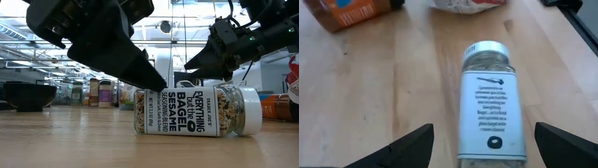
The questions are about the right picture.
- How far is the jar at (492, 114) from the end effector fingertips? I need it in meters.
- approx 0.011m
